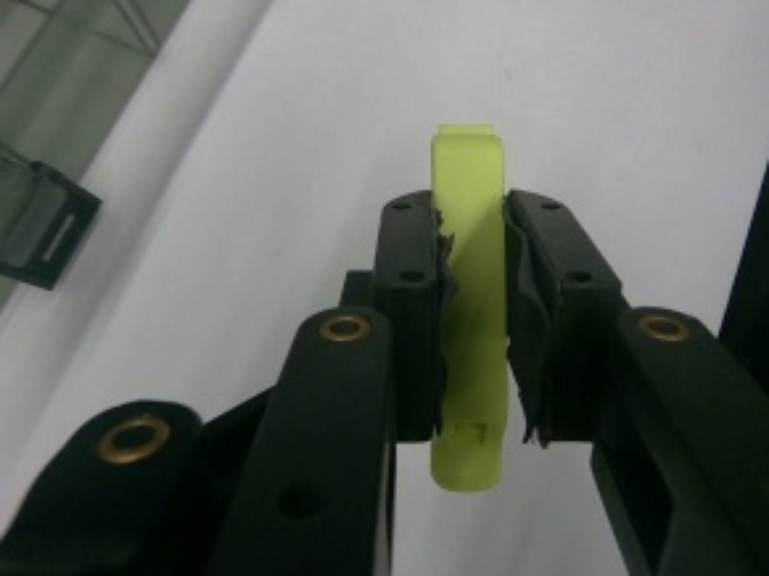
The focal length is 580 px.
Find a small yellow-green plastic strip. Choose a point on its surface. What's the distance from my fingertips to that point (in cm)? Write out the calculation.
Where the fingertips would meet: at (456, 239), depth ≈ 10.8 cm
Small yellow-green plastic strip: at (466, 151), depth ≈ 9.5 cm
Forward = object depth - fingertip depth = 9.5 - 10.8 = -1.3 cm
Right of the fingertips ≈ 0.1 cm
Down from the fingertips ≈ -1.4 cm
Total distance = √(forward² + right² + down²) = √((-1.3)² + 0.1² + (-1.4)²) = 1.9 cm
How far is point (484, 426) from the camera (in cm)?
9.5
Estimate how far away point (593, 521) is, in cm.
14.9
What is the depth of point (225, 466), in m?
0.067
